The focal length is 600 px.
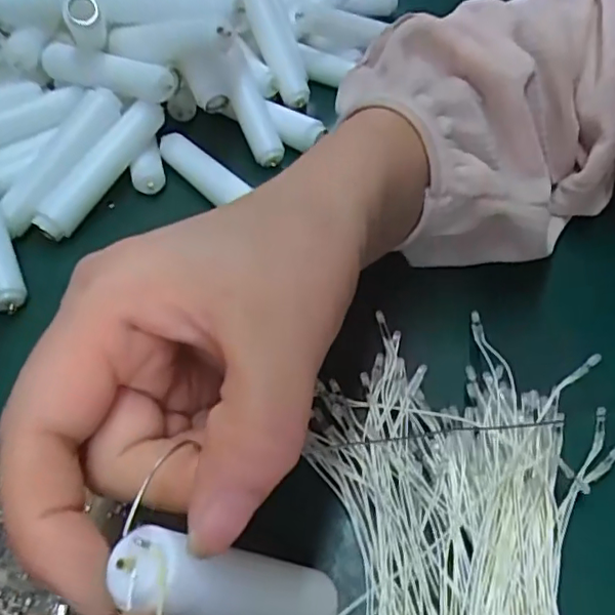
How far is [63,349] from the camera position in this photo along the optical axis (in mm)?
136

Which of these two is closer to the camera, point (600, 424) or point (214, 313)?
point (214, 313)

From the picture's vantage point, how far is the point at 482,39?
24.7cm

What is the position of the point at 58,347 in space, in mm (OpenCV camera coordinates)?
(-57, 9, 136)

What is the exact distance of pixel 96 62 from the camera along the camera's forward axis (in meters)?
0.328

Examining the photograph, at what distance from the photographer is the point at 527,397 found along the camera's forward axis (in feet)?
0.768

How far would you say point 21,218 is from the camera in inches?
11.46

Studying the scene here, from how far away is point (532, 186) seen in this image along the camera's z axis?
25.9 cm

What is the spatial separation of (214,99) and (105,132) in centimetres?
6.2

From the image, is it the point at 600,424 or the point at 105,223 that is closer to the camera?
the point at 600,424

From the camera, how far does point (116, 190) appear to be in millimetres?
324

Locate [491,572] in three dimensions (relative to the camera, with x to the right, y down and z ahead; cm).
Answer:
(6.0, 8.6, 19.3)

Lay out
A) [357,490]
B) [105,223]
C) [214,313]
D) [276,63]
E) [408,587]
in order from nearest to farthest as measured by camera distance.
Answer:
1. [214,313]
2. [408,587]
3. [357,490]
4. [105,223]
5. [276,63]

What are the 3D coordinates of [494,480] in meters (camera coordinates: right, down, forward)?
(0.066, 0.061, 0.209)

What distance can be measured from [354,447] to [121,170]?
0.646 feet

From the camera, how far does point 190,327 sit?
14.8 centimetres

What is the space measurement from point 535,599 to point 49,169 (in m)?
0.286

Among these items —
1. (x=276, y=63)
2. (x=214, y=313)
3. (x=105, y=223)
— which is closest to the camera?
(x=214, y=313)

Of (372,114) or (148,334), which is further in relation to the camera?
(372,114)

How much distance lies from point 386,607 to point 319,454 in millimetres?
57

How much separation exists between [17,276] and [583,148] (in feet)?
0.912

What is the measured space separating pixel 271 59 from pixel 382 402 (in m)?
0.230

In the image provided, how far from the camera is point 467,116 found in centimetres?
23.9
